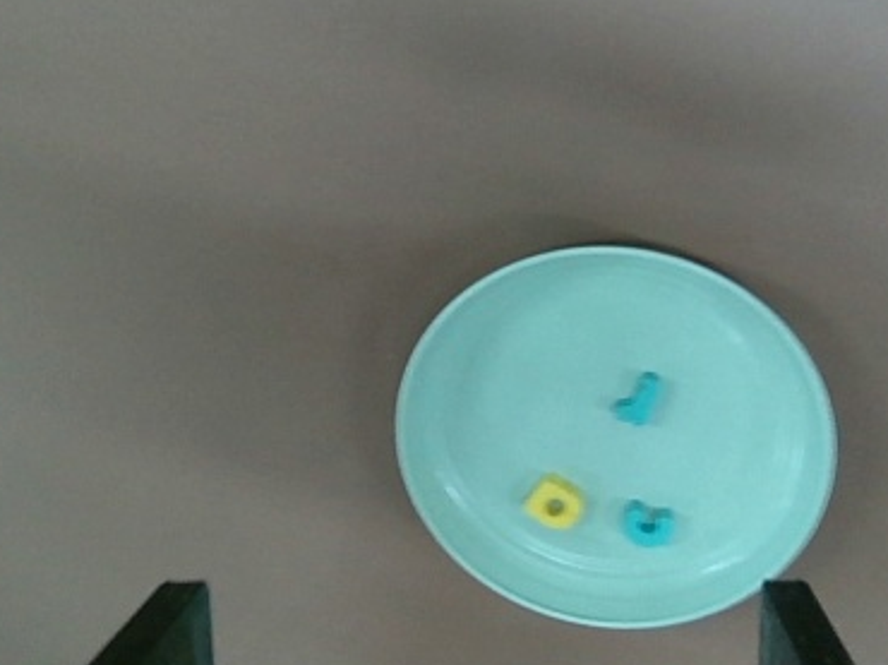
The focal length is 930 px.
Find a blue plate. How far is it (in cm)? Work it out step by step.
Pixel: (618, 442)
Edge pixels: (397, 438), (834, 438)
Span in pixels = 834 - 397 = 437 px
True span: about 19.7 cm
Depth = focal length * true span / span in pixels = 930 * 19.7 / 437 = 41.9 cm
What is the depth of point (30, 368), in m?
0.481
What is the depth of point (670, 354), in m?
0.426
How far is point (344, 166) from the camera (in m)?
0.421
